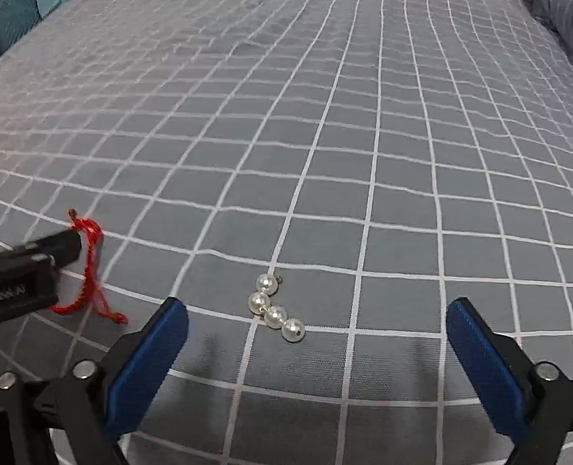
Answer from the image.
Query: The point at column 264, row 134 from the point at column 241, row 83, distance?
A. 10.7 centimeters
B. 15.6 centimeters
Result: A
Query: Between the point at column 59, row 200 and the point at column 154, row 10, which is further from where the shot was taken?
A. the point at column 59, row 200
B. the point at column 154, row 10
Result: B
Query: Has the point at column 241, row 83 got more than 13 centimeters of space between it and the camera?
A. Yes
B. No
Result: A
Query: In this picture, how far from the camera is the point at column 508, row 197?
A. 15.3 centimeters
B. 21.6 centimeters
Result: B
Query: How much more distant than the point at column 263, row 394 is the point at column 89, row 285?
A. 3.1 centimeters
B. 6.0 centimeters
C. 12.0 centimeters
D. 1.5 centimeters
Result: A
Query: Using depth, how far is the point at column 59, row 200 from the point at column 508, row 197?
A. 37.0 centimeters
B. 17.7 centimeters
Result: A
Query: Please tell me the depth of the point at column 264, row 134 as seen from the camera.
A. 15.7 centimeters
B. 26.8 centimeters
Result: B
